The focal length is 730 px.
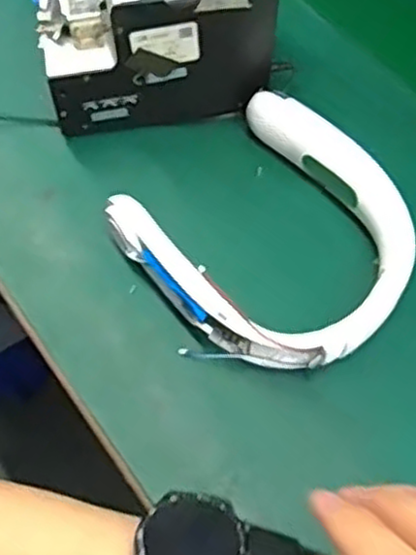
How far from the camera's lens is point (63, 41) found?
57.7 cm

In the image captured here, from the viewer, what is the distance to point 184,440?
1.699ft

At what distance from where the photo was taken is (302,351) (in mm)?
515

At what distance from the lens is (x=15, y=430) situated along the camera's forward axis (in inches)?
50.43

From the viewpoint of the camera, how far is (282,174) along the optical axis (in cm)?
61.4

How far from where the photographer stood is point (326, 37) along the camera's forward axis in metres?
0.63

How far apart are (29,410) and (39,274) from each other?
0.77 metres

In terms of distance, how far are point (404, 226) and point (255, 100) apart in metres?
0.16

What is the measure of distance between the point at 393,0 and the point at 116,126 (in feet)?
1.47

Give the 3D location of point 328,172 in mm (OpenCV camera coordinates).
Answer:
(98, -87, 586)

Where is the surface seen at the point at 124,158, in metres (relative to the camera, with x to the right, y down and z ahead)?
(-0.071, -0.104, 0.620)

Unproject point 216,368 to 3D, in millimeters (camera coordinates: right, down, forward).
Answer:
(6, 63, 540)

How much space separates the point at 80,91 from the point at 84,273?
0.15m

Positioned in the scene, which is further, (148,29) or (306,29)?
(306,29)

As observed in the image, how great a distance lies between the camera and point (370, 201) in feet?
1.86

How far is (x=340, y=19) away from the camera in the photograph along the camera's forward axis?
89.4cm

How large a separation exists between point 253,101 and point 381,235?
0.514 ft

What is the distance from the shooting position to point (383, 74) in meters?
0.63

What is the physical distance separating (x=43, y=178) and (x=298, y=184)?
212mm
